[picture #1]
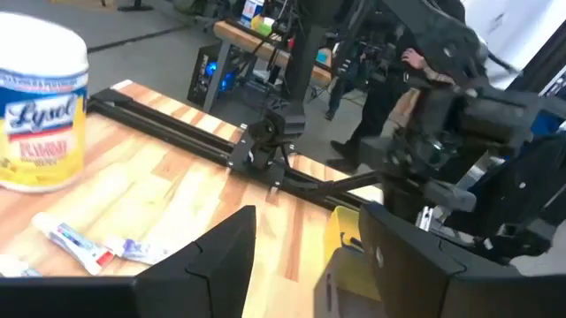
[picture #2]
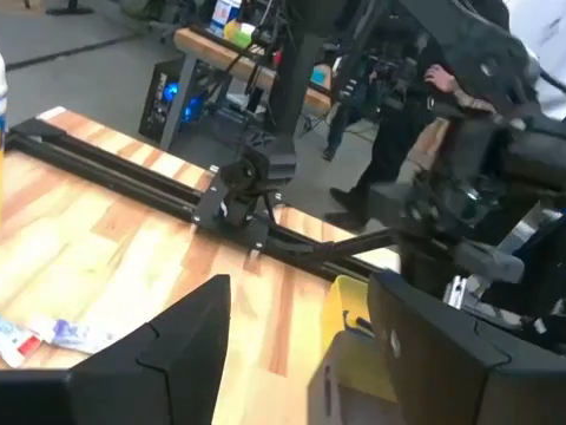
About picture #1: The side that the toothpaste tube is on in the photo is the left.
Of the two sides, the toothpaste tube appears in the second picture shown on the left.
